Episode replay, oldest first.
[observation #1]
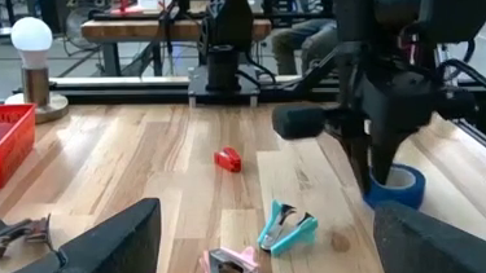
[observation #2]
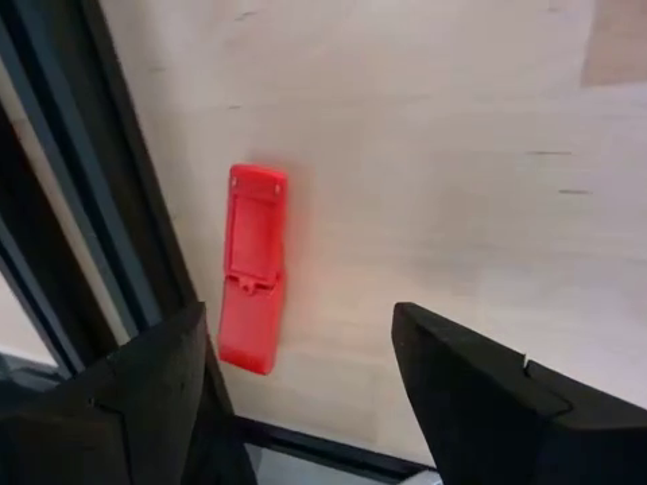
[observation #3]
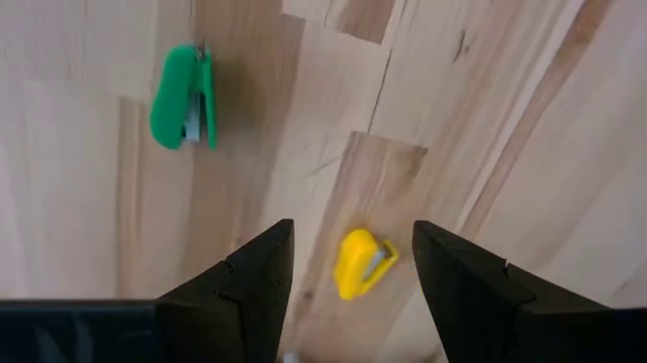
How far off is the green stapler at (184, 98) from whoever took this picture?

Approximately 12.0 centimetres

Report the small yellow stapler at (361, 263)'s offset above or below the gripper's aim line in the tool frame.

Down 4.5 centimetres

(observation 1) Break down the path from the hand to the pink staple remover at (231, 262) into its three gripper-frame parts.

Left 1.2 centimetres, down 14.3 centimetres, forward 19.5 centimetres

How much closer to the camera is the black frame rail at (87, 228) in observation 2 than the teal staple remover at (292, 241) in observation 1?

20.6 centimetres

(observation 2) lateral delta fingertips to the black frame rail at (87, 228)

Left 7.7 centimetres

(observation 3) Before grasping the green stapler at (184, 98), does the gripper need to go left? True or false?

True

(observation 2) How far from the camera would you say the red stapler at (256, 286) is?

Approximately 15.2 centimetres

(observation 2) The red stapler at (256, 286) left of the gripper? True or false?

True

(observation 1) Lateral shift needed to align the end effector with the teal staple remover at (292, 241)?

Right 4.2 centimetres

